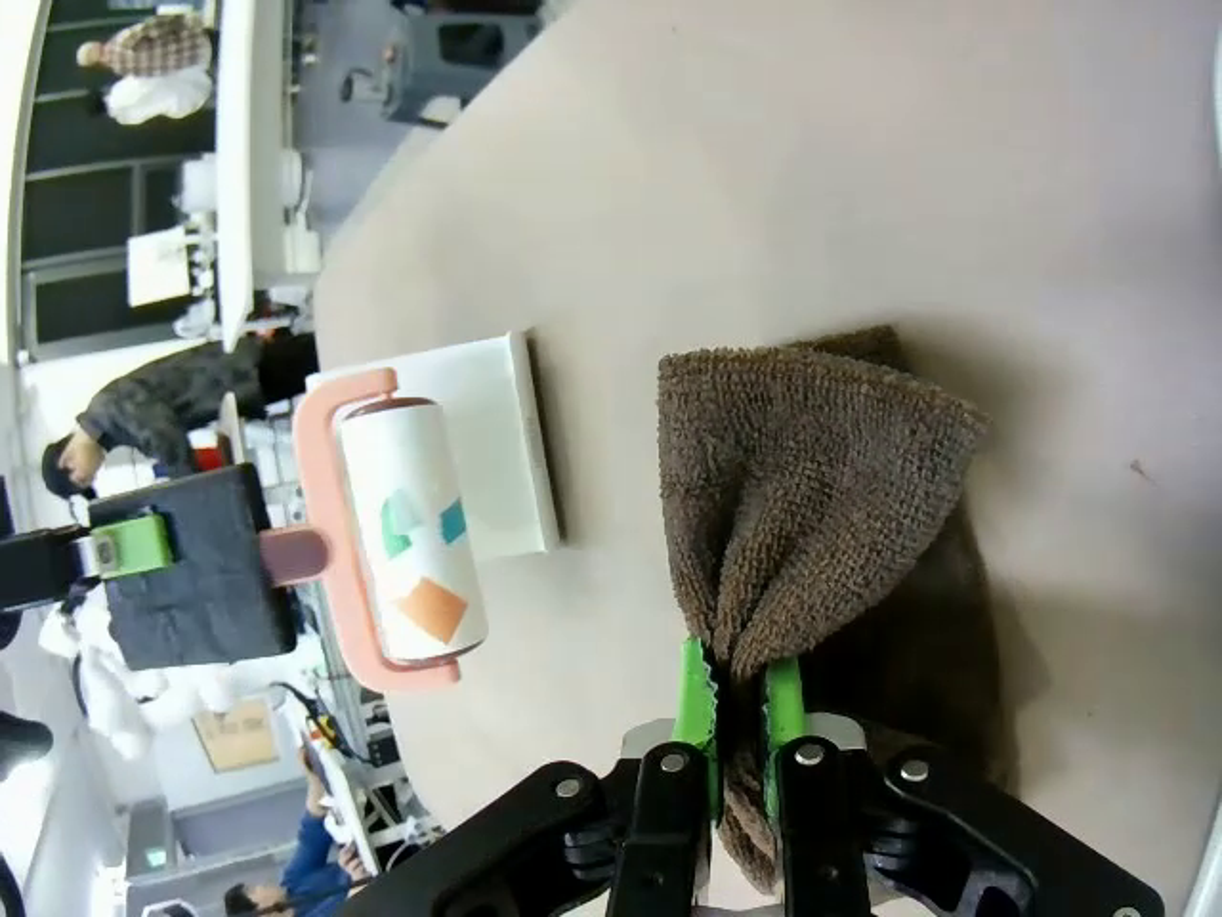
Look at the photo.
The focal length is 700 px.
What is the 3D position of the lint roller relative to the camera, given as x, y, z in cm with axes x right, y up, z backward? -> (-8.5, 0.0, -25.7)
